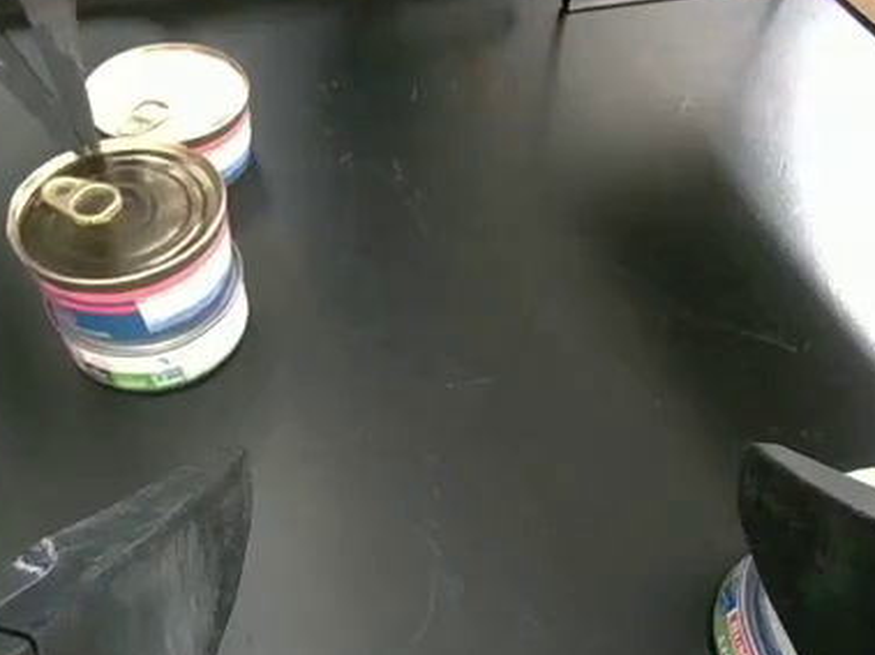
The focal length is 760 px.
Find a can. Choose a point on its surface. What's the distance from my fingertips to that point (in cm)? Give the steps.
Where the fingertips would meet: pixel (517, 486), depth ≈ 10.9 cm
Can: pixel (171, 88), depth ≈ 40.3 cm
Forward = object depth − fingertip depth = 40.3 − 10.9 = 29.4 cm
Right of the fingertips ≈ -15.7 cm
Down from the fingertips ≈ -16.3 cm
Straight-line distance = √(forward² + right² + down²) = √(29.4² + (-15.7)² + (-16.3)²) = 37.1 cm
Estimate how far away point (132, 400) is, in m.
0.341
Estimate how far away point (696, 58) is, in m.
0.541
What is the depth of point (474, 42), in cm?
53.2
